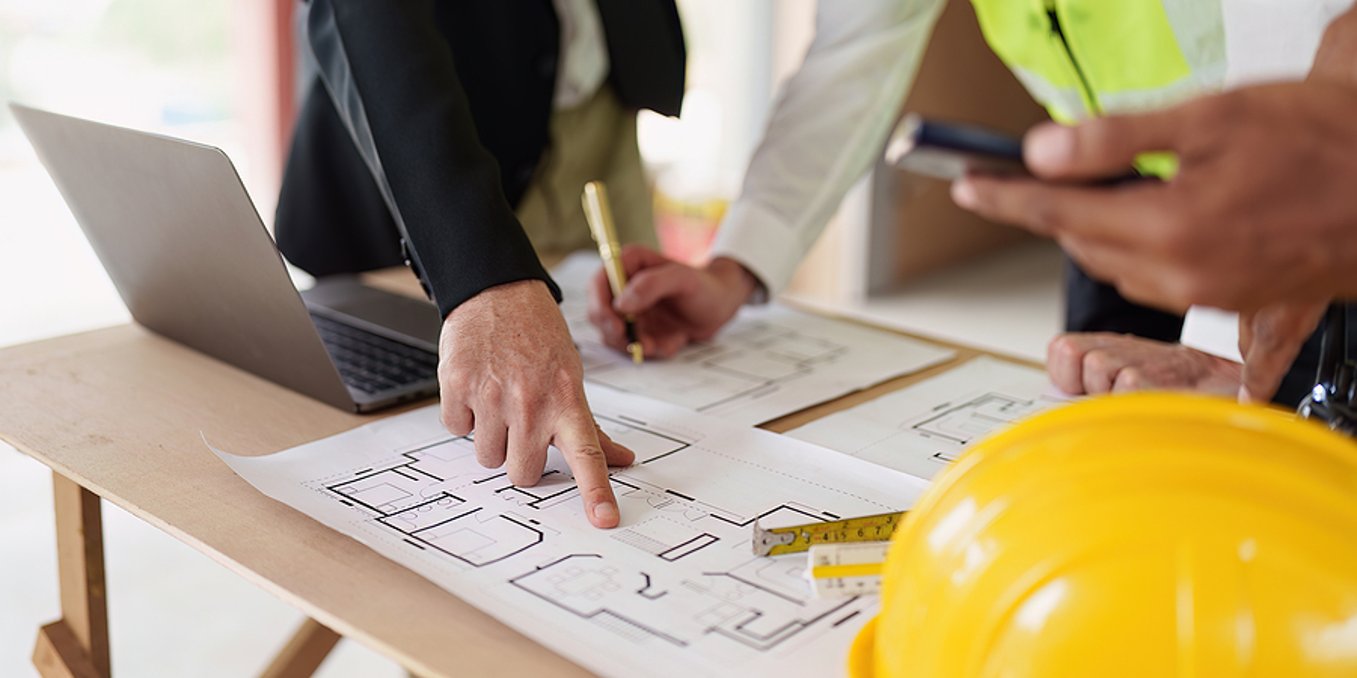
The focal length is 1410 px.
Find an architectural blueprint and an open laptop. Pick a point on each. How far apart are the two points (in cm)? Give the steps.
Architectural blueprint: pixel (748, 359), depth ≈ 119.5 cm
Open laptop: pixel (229, 267), depth ≈ 101.5 cm
Offset across the image ≈ 38.7 cm
Depth offset = 119.5 - 101.5 = 18.0 cm
Straight-line distance = √(offset across the image² + depth offset²) = √(38.7² + 18.0²) = 42.7 cm
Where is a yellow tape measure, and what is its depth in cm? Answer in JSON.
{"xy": [824, 534], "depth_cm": 84.2}
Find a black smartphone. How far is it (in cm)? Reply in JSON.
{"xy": [952, 149], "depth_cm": 70.4}
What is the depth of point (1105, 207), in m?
0.67
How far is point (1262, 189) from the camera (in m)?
0.65
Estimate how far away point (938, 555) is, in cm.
69.1
